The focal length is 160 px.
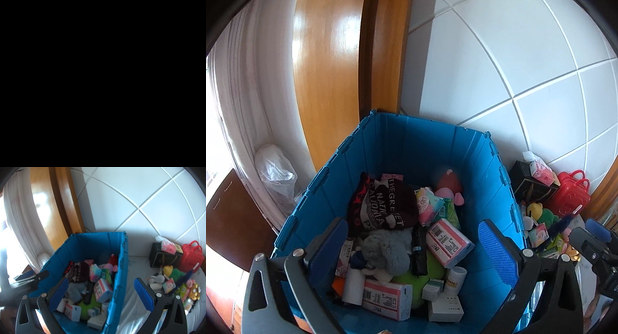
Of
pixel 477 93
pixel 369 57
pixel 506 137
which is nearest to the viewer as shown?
pixel 369 57

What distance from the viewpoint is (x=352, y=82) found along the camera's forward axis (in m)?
0.298

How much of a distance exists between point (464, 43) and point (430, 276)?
58.1 centimetres

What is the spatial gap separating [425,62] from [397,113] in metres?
0.145

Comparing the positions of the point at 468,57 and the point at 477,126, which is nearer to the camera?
the point at 468,57

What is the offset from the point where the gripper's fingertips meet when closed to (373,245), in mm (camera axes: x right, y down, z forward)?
(-79, 115, 169)

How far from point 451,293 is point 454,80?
0.536m

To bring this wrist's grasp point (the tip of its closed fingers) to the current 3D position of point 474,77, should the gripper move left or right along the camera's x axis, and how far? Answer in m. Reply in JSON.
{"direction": "right", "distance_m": 0.170}

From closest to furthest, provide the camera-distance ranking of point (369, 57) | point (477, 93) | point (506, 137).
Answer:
1. point (369, 57)
2. point (477, 93)
3. point (506, 137)

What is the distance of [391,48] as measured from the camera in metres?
0.257

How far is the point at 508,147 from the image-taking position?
53.1 cm

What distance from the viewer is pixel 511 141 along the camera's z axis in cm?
51.2

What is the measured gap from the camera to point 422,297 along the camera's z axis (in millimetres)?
298

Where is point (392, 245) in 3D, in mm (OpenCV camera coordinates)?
(-39, 146, 299)

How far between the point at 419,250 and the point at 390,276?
3.45 inches

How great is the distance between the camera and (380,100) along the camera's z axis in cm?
35.1

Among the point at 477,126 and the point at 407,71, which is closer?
the point at 407,71

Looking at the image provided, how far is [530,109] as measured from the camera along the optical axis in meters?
0.408

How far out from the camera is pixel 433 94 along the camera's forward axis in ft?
1.186

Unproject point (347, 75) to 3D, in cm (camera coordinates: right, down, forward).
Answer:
(-14.4, -22.3, 28.6)

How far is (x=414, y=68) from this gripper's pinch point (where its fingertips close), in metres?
0.330

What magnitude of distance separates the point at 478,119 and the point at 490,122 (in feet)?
0.168

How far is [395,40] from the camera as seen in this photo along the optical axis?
24.3 centimetres

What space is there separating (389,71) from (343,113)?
0.157 meters

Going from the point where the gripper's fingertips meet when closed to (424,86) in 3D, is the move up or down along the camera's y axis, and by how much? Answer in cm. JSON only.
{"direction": "up", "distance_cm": 24.9}

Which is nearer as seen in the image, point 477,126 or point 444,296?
point 444,296

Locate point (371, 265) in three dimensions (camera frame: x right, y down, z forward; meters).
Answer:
(-0.083, 0.190, 0.286)
